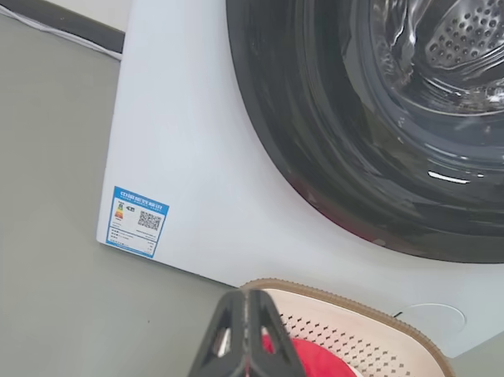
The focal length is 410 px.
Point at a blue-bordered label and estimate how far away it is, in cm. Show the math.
Pixel: (140, 213)
Opposite edges: (110, 214), (160, 231)
Apparent size = √((160 - 110)² + (231 - 214)²) = 53 px
True size ≈ 7.6 cm
Depth = focal length · true size / apparent size = 410 · 7.6 / 53 = 58.8 cm
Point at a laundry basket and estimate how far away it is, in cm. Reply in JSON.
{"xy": [380, 346], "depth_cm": 55.9}
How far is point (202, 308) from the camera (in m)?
0.626
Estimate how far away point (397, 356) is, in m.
0.558
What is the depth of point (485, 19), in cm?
36.1
